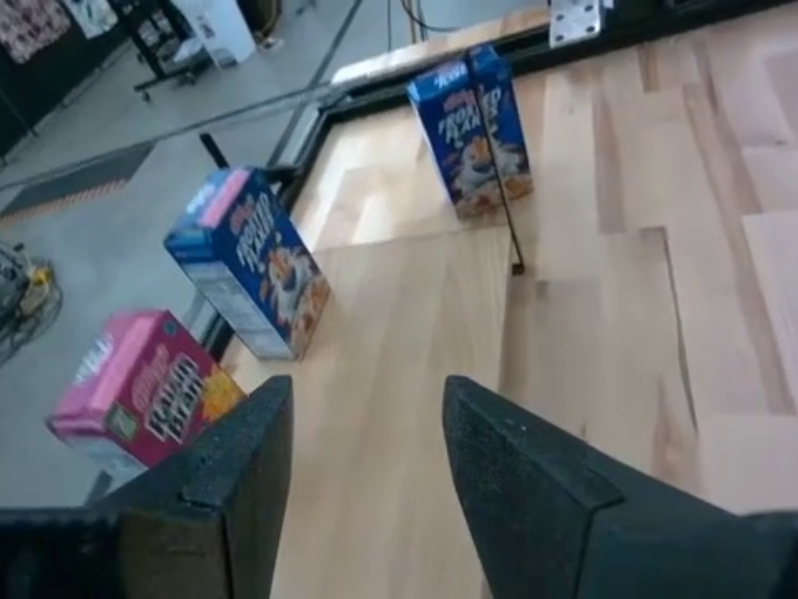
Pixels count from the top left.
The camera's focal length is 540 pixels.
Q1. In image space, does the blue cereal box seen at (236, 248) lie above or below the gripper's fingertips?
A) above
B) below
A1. A) above

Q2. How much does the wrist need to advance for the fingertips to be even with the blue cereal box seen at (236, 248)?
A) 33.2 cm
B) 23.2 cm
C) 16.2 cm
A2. B) 23.2 cm

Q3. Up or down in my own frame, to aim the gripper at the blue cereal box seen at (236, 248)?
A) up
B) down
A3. B) down

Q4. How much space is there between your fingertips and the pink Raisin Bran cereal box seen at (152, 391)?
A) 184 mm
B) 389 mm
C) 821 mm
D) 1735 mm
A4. A) 184 mm

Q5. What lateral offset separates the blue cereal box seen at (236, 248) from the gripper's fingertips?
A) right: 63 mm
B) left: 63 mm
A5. B) left: 63 mm

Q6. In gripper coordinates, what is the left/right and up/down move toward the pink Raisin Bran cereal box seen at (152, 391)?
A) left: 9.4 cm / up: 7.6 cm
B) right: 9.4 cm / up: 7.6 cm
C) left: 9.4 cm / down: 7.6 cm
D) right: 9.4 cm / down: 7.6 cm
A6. C) left: 9.4 cm / down: 7.6 cm

